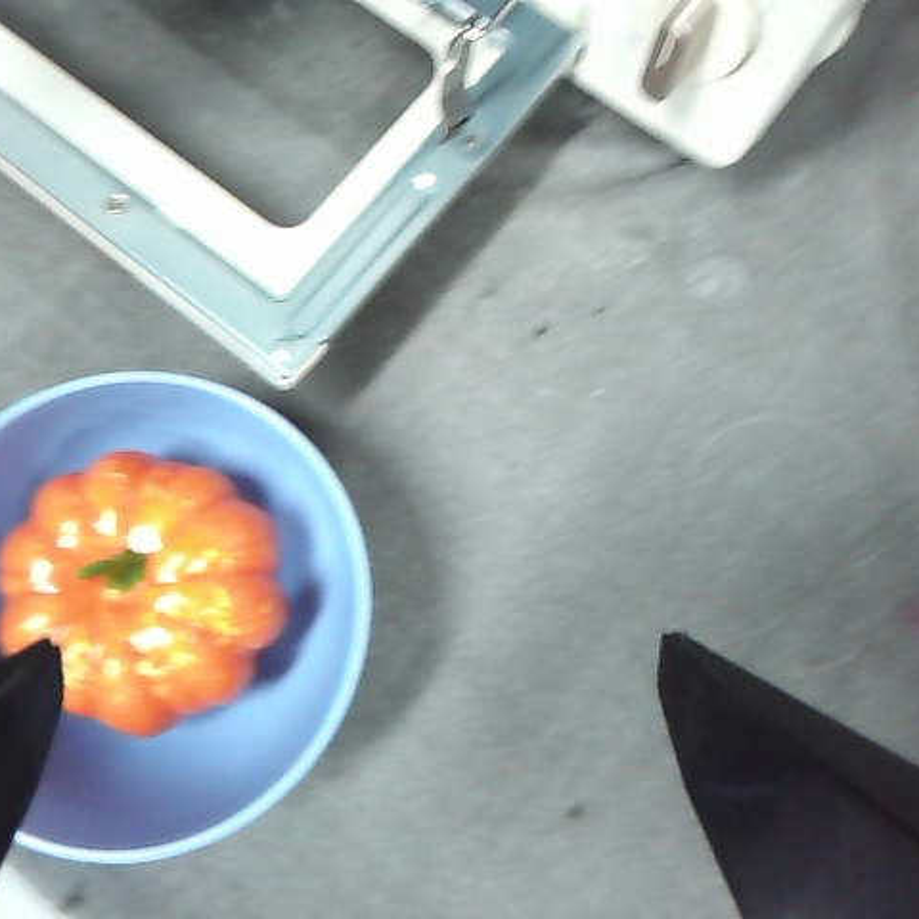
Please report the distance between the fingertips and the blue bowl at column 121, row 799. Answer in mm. 164 mm
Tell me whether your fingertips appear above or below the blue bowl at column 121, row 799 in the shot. above
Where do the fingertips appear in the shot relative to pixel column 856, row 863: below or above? above
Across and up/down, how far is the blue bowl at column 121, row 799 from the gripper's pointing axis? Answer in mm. left 70 mm, down 113 mm
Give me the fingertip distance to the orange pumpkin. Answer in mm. 132 mm
